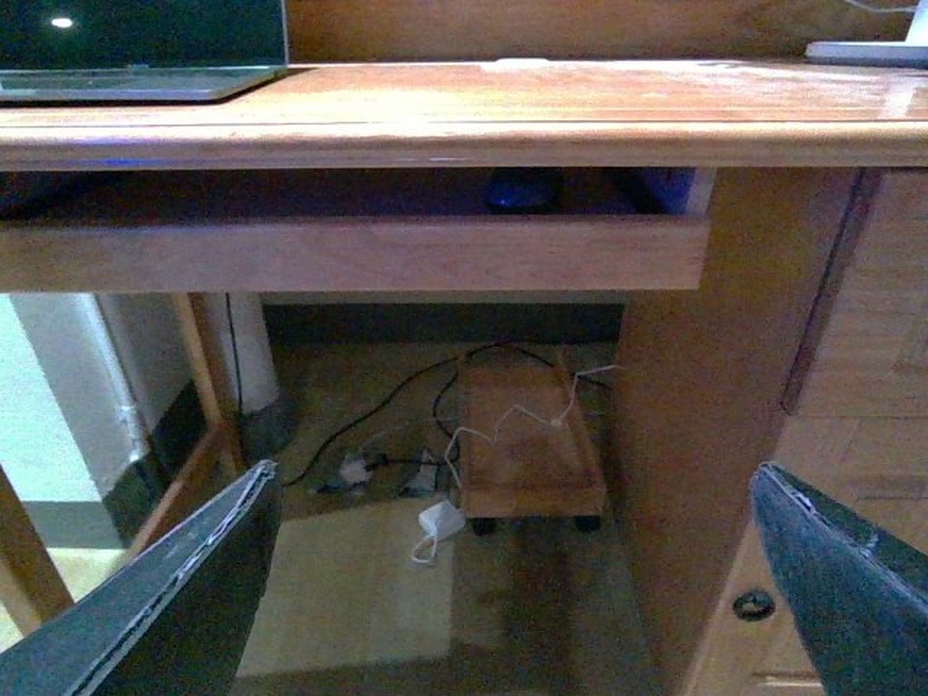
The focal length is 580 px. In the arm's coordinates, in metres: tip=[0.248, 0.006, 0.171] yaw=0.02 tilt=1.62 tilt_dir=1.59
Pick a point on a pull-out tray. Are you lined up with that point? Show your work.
Pull-out tray: at (350, 254)
Where the gripper would land if lowered straight down: (509, 484)
Offset right in the image ≈ -0.084 m
Offset up in the image ≈ 0.285 m
Image right, in the arm's axes = (cos(yaw), sin(yaw)) = (cos(0.02), sin(0.02)) = (1.000, 0.020)
Image up, in the arm's axes = (-sin(yaw), cos(yaw)) = (-0.020, 1.000)
Move = offset right × image right + offset up × image up = -0.084 × (1.000, 0.020) + 0.285 × (-0.020, 1.000) = (-0.090, 0.283) m
Target = tip + move = (0.248, 0.006) + (-0.090, 0.283) = (0.158, 0.289) m
Length of the move = √((-0.090)² + 0.283²) = 0.297 m
Lined up (within 0.02 m)? 0.297 ≥ 0.02, so no
